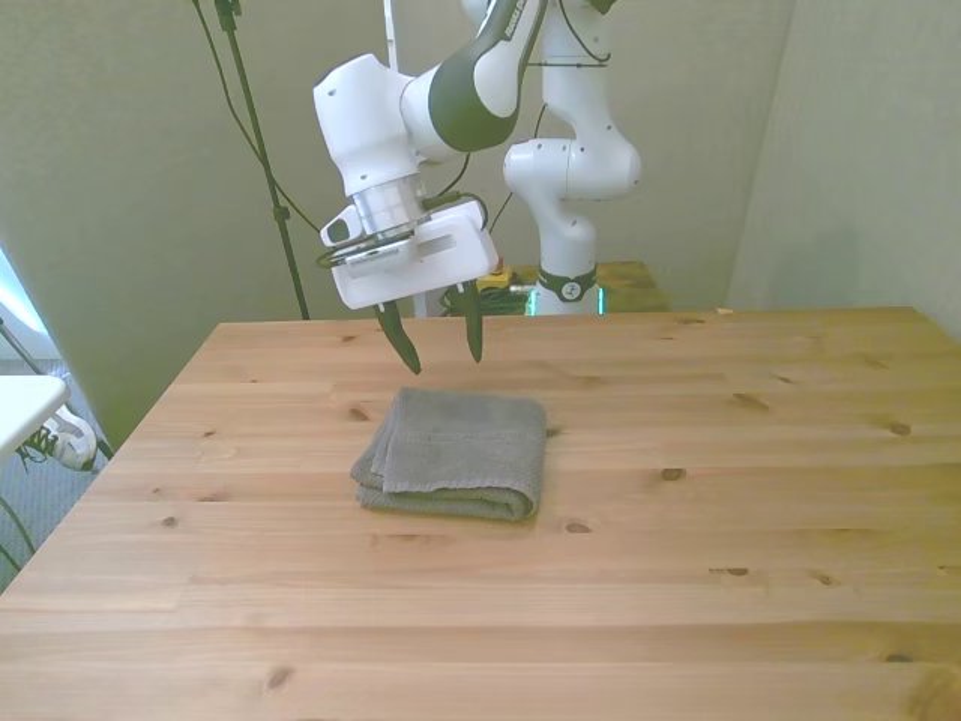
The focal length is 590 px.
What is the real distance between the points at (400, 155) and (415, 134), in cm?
3.4
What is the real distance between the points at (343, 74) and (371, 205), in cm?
12.9
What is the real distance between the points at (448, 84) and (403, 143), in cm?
8.4
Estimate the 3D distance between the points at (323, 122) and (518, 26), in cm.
23.5
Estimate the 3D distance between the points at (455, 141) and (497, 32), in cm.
12.2
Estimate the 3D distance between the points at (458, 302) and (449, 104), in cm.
20.8
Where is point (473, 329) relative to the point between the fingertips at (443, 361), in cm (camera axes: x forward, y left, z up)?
-3.3, -3.7, 3.7
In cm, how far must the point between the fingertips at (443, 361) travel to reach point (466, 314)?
7.9
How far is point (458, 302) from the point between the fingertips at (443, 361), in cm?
8.8
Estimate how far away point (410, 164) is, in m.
0.648
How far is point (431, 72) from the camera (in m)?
0.619
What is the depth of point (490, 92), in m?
0.592
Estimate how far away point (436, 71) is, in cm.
61.0
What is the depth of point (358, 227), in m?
0.652
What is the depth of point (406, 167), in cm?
63.8
